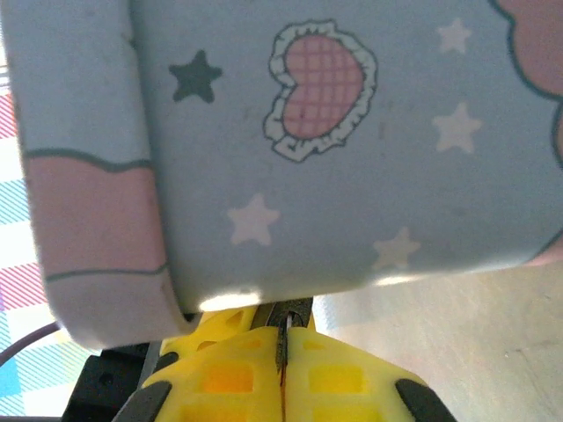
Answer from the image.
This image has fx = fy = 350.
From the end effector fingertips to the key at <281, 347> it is nineteen millimetres.
